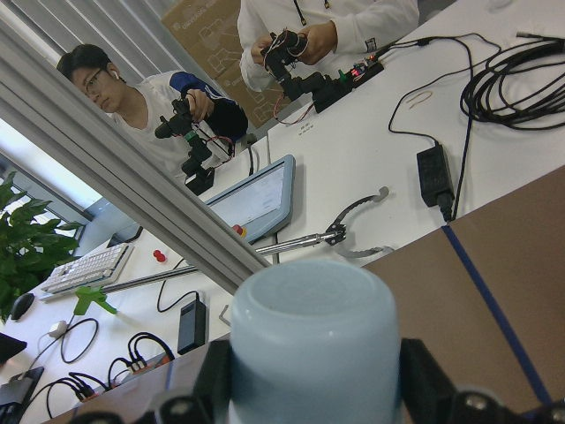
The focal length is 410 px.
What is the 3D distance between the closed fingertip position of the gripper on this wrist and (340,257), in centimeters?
55.1

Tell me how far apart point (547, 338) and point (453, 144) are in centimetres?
41.4

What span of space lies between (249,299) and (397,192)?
0.63 meters

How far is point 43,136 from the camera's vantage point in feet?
1.24

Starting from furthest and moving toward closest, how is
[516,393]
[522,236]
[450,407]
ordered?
[522,236], [516,393], [450,407]

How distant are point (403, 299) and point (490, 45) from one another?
0.61 m

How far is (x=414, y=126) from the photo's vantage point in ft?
2.67

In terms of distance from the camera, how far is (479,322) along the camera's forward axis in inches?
16.94

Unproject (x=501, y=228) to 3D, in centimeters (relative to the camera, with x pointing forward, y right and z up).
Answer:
(48.1, 25.5, -1.9)

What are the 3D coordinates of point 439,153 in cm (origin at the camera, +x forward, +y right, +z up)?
(68.5, 25.8, 9.8)

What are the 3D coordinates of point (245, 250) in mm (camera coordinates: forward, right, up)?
(516, -48, -48)

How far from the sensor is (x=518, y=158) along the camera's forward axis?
620 mm

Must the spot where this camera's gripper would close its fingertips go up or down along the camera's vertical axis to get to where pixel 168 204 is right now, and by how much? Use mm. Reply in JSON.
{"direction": "up", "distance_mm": 66}

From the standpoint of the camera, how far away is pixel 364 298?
0.13 meters

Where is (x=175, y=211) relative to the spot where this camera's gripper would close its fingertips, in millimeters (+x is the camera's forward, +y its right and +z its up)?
(287, -131, 58)

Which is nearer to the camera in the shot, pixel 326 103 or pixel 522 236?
pixel 522 236

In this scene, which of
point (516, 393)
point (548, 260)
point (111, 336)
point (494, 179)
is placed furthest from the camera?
point (111, 336)

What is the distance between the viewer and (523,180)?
59.1 centimetres

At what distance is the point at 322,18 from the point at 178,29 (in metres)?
1.66

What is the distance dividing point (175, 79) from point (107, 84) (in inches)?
9.64

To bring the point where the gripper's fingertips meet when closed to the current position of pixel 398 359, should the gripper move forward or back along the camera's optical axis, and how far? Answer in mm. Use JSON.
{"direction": "back", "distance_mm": 22}

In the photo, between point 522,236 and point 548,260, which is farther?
point 522,236

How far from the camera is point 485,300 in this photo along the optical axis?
17.33 inches

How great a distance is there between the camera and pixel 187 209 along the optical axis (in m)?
0.45

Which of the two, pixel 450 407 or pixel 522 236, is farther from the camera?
pixel 522 236

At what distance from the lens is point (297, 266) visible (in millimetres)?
153

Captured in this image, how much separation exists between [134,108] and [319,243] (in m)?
1.01
